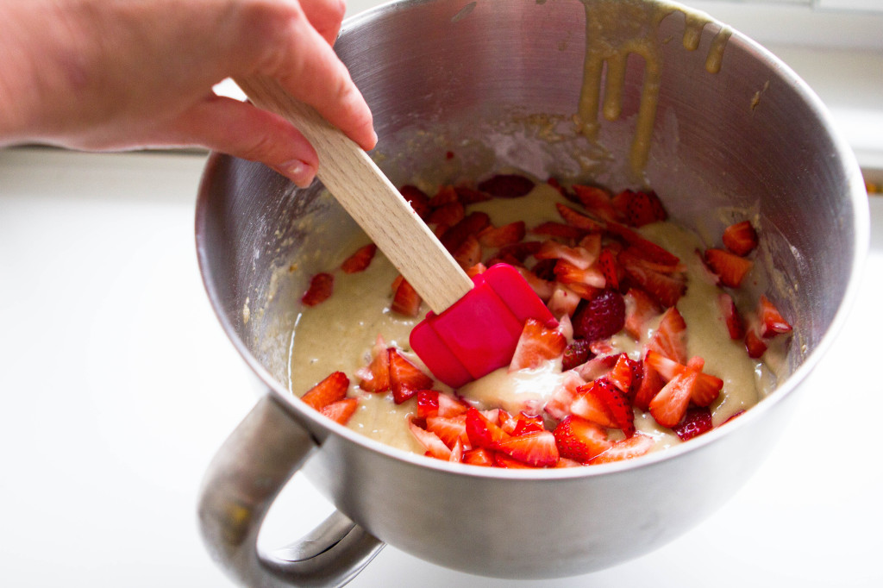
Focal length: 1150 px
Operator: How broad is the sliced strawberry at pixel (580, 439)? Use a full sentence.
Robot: The sliced strawberry at pixel (580, 439) measures 0.7 inches across.
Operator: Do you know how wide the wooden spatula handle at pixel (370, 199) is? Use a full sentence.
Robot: The true width of the wooden spatula handle at pixel (370, 199) is 0.8 inches.
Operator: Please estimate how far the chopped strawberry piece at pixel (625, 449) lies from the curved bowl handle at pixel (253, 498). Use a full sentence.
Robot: The Euclidean distance from the chopped strawberry piece at pixel (625, 449) to the curved bowl handle at pixel (253, 498) measures 6.6 inches.
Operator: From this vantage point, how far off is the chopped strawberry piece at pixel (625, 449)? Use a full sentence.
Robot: In camera coordinates, the chopped strawberry piece at pixel (625, 449) has a depth of 18.3 inches.
